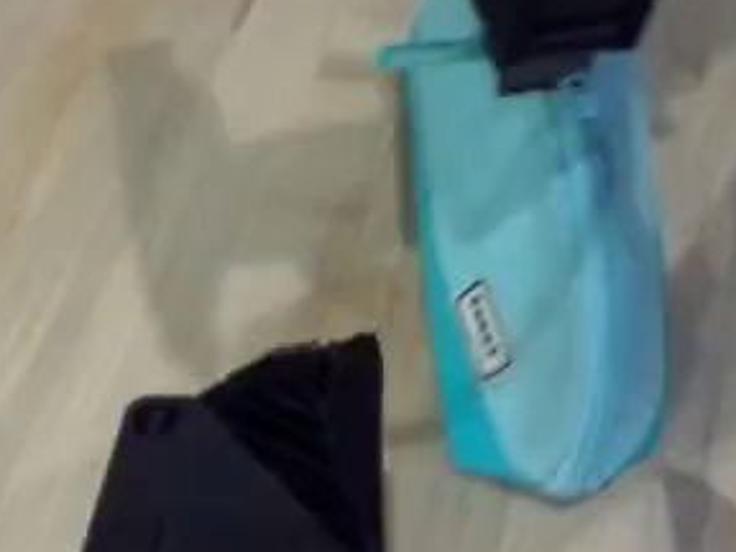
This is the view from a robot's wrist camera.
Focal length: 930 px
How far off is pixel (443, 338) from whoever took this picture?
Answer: about 34 cm
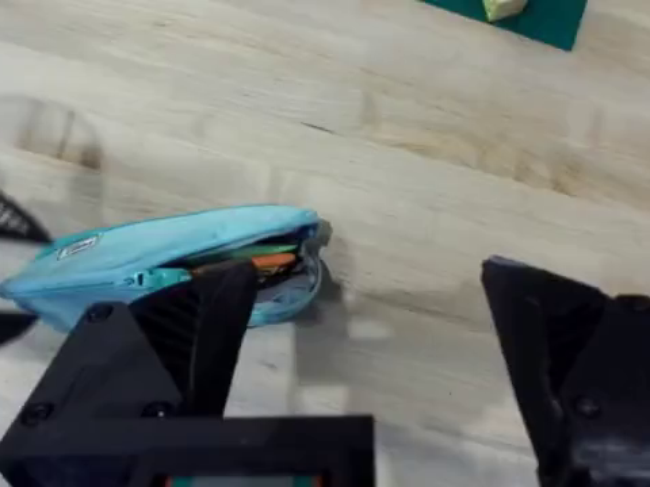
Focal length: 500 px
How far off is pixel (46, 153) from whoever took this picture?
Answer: about 46 cm
